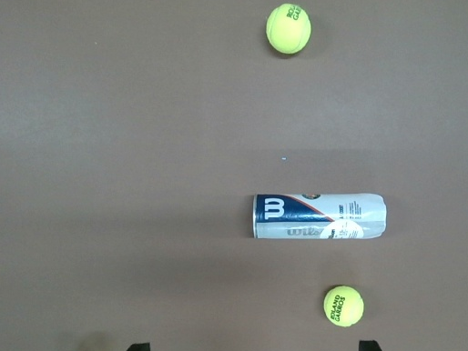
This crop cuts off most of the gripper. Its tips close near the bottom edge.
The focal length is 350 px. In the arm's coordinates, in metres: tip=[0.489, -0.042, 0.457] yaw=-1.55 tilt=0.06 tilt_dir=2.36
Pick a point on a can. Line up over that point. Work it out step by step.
Can: pixel (281, 216)
Where the gripper would land: (280, 217)
Error right in the image ~ 0.002 m
Error up in the image ~ 0.001 m
Image right, in the arm's axes = (cos(yaw), sin(yaw)) = (cos(-1.55), sin(-1.55)) = (0.021, -1.000)
Image up, in the arm's axes = (-sin(yaw), cos(yaw)) = (1.000, 0.021)
Move = error right * image right + error up * image up = 0.002 * (0.021, -1.000) + 0.001 * (1.000, 0.021) = (0.001, -0.002) m
Target = tip + move = (0.489, -0.042) + (0.001, -0.002) = (0.490, -0.044) m
Distance to move = sqrt(0.001**2 + (-0.002)**2) = 0.002 m
Lined up to begin with (within 0.02 m)? 0.002 < 0.02, so yes
